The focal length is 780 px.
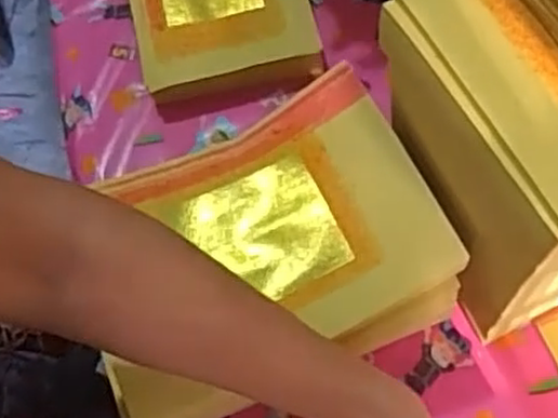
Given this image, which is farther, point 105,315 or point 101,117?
point 101,117

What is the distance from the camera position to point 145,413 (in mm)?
489

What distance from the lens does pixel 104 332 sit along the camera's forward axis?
38.5 cm

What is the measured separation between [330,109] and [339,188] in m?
0.056

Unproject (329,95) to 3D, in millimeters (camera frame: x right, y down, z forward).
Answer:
(35, -80, 538)

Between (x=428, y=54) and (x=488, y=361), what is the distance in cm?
31.2

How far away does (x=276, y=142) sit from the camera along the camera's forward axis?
21.78 inches

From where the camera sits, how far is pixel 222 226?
53.7 cm

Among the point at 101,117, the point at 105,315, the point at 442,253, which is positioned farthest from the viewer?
the point at 101,117

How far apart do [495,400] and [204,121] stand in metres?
0.349

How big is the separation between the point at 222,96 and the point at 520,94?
0.381 meters

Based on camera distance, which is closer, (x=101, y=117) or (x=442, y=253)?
(x=442, y=253)

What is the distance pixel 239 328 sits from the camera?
0.404 m

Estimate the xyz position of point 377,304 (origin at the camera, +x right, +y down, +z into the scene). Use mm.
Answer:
(64, 60, 505)

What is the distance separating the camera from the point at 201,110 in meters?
0.725

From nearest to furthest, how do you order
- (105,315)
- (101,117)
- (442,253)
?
(105,315) → (442,253) → (101,117)

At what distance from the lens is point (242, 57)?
68.5 cm

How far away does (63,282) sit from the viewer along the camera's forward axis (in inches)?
14.25

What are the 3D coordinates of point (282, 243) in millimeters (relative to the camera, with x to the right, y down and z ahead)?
(3, 22, 533)

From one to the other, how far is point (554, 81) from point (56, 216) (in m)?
0.251

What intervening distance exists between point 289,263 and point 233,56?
0.238m

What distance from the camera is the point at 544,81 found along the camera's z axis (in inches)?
15.27
